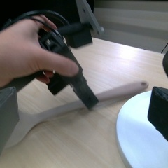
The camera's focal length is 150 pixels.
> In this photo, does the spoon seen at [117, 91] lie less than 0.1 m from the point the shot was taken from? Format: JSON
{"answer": false}
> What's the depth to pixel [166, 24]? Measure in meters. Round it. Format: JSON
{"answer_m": 1.27}
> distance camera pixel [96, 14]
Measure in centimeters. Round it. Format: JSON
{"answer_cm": 158}
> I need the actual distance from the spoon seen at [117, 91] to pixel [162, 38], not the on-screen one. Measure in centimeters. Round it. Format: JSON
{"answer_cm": 126}
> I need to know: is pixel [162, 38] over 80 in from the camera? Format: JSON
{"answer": false}
